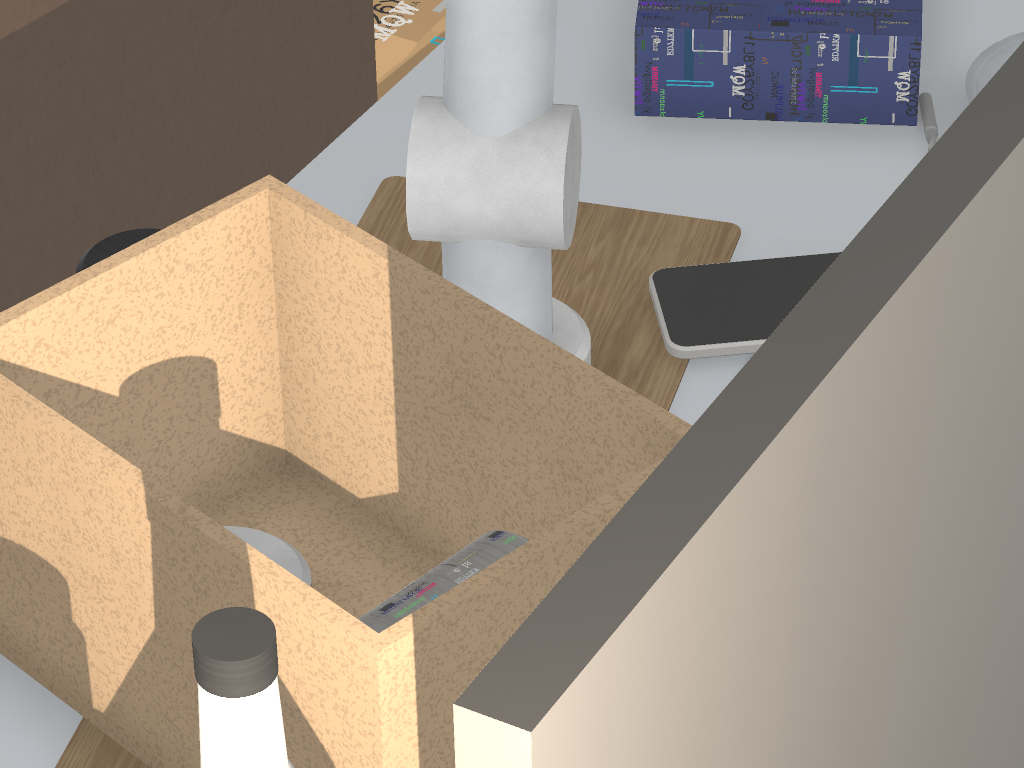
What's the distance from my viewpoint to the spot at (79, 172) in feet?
8.5

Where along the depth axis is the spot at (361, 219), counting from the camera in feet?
6.8

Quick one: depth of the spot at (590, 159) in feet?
6.9

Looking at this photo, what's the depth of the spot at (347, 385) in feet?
5.9

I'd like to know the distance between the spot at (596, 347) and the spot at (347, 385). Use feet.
0.7

